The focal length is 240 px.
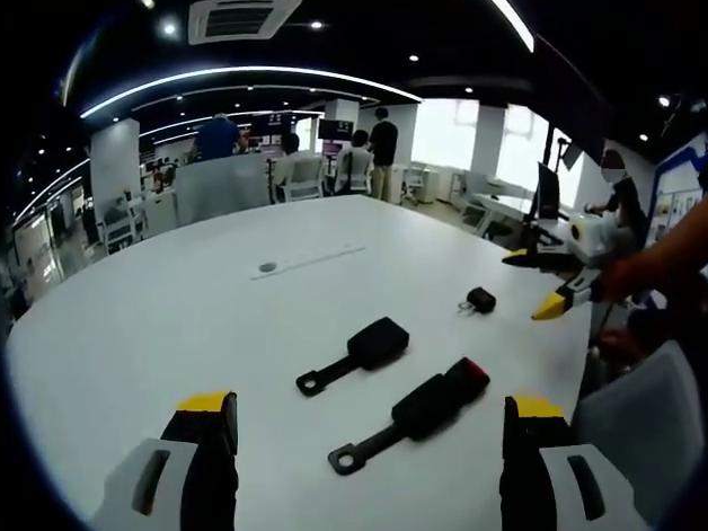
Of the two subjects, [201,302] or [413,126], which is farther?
[413,126]

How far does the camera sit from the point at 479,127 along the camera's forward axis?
11.682 ft

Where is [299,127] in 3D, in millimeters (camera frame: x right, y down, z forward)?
(-1516, -3748, 5587)

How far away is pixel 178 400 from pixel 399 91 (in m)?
5.758

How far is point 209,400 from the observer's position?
0.247ft

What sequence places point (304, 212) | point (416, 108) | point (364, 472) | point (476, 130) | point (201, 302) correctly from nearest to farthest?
1. point (364, 472)
2. point (201, 302)
3. point (304, 212)
4. point (476, 130)
5. point (416, 108)

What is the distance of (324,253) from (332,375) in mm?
349

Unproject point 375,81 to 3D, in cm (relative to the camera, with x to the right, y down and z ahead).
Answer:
(39.0, -392.2, 393.8)

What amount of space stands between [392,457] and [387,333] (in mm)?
157

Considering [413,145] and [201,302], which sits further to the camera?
[413,145]

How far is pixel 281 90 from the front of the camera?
14.172ft

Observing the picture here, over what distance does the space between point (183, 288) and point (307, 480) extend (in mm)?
442

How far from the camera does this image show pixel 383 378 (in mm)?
263

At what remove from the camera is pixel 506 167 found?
133.78 inches

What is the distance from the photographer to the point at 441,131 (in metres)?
4.258

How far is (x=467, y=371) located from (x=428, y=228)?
24.62 inches

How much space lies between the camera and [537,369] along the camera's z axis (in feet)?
0.834

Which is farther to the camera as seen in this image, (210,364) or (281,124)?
(281,124)

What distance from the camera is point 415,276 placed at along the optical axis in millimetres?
488

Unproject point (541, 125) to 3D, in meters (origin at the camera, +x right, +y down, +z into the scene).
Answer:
(3.144, -2.526, 2.607)

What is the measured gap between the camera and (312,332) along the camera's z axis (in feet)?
1.093

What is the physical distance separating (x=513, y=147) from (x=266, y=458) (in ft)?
15.719

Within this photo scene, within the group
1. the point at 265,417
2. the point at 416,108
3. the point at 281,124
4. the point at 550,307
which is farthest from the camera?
the point at 416,108
